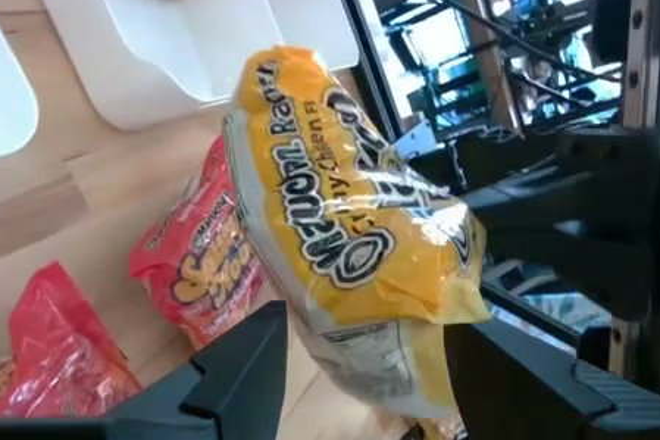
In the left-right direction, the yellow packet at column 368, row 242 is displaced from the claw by 2mm right.
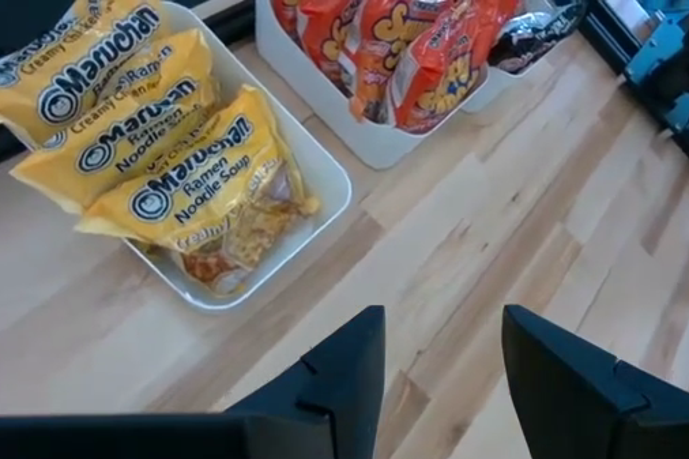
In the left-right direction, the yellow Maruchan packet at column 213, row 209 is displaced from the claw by 138mm left.
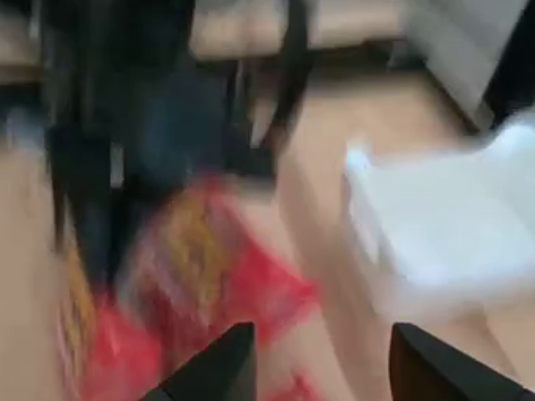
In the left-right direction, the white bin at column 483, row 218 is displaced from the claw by 183mm right.
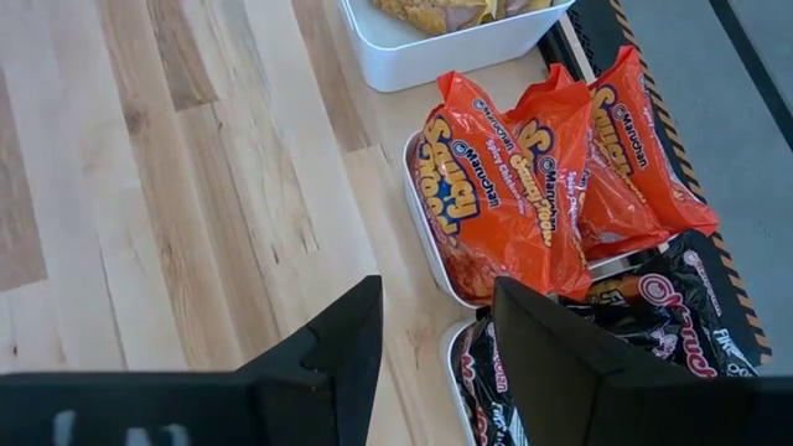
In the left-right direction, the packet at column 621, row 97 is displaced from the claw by 149mm right.
